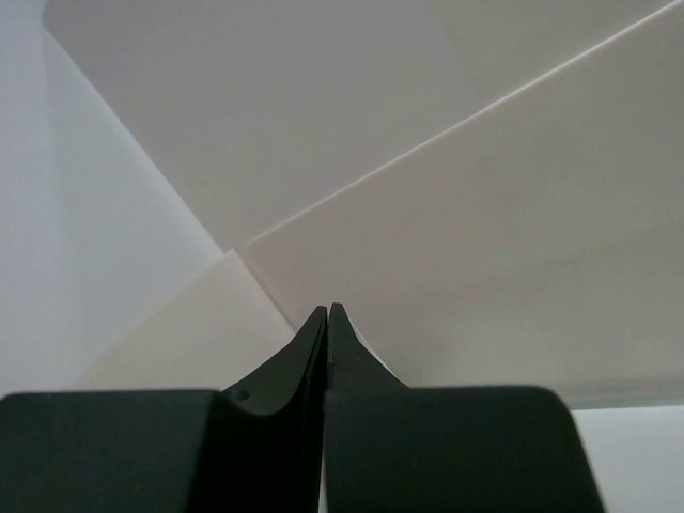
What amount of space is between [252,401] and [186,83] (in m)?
0.82

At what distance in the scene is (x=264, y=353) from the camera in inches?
39.92

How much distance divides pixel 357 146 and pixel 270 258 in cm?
37.9

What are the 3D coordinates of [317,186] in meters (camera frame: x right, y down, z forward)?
(-0.047, -0.133, 0.761)

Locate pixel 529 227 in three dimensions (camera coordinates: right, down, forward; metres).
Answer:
(0.279, -0.050, 0.630)

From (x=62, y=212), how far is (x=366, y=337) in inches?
25.55

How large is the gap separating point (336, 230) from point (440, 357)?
34.3 centimetres

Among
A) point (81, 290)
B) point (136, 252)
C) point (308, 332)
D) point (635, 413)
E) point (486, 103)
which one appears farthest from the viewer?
point (136, 252)

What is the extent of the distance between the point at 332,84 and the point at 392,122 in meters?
0.11

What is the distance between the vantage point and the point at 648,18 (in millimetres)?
445

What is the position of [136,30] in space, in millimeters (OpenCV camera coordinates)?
(-373, -413, 747)

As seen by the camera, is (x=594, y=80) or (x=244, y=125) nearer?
(x=594, y=80)

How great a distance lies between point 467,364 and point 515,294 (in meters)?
0.21

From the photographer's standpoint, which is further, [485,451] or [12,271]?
[12,271]

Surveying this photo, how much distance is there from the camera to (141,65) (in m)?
0.78

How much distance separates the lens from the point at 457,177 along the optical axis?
0.64 meters

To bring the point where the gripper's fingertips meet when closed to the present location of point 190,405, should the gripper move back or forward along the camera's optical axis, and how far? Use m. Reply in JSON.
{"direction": "back", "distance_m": 0.116}

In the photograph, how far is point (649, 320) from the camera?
2.037 feet

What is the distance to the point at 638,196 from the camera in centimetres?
53.9

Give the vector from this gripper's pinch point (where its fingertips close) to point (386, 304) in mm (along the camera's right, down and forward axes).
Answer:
(92, 70, 713)

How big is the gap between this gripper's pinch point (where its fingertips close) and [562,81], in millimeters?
509

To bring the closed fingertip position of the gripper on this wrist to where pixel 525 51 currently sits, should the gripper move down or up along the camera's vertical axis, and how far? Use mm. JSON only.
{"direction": "up", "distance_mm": 274}

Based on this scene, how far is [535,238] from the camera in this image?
0.64 m

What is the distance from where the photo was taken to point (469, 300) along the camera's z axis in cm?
75.6

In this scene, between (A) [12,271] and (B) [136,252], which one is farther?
(B) [136,252]

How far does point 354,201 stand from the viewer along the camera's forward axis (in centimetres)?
75.2

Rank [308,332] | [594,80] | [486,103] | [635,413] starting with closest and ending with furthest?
[308,332] → [594,80] → [486,103] → [635,413]
